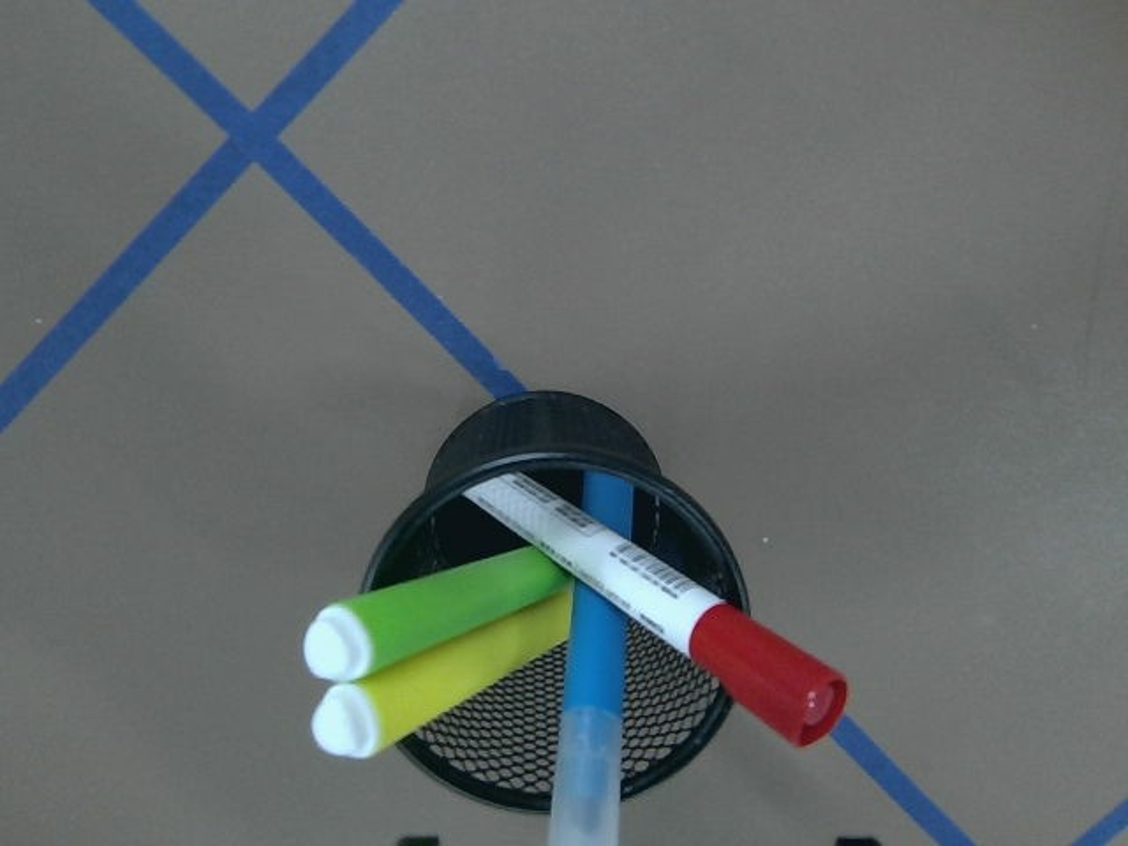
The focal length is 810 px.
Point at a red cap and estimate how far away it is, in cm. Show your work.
Location: (778, 679)
Opposite edges: (745, 705), (787, 642)
Apparent span = √((787 − 745)² + (705 − 642)²) = 76 px
Actual span ≈ 1.5 cm
Depth = focal length × actual span ÷ apparent span = 810 × 1.5 ÷ 76 = 16.0 cm
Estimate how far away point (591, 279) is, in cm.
26.1
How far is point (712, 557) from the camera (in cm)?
18.6
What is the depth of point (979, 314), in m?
0.269
